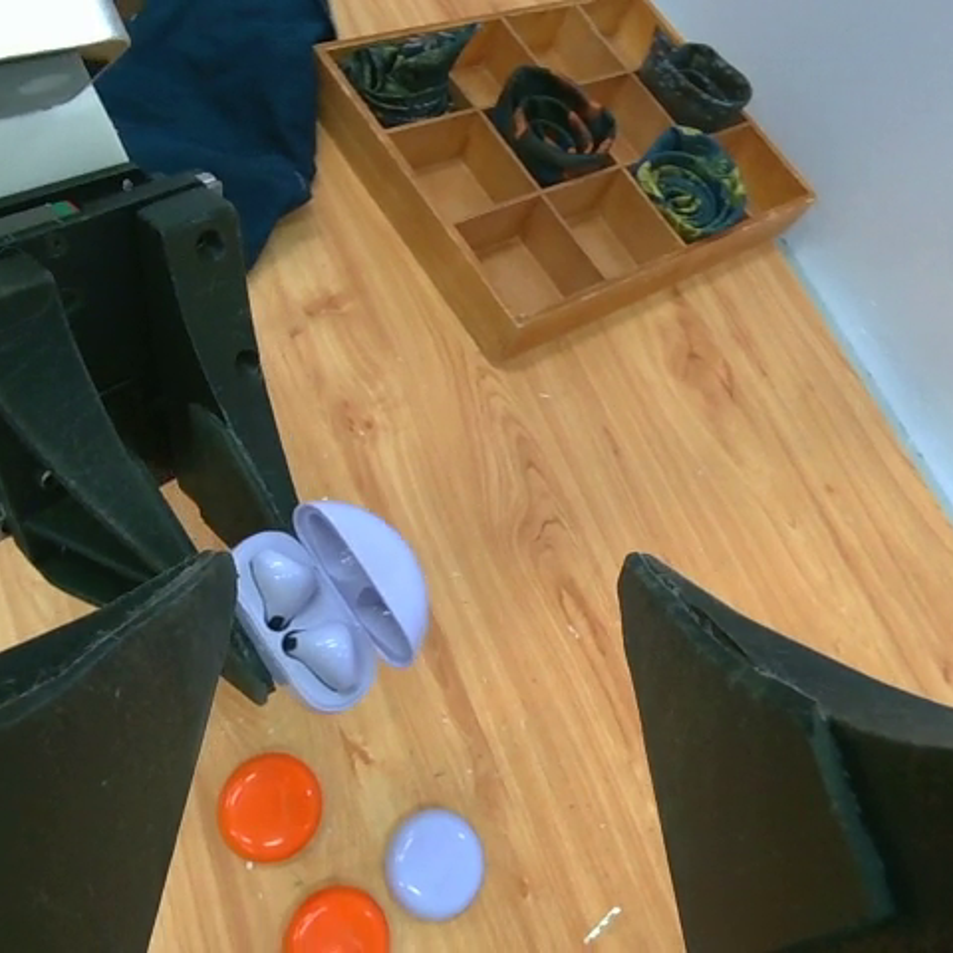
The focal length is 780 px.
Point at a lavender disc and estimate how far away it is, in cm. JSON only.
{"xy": [431, 862], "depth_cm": 37.3}
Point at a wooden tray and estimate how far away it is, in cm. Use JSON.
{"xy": [654, 278], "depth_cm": 58.0}
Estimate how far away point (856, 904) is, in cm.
6.7
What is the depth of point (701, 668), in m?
0.102
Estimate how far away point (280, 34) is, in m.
0.542
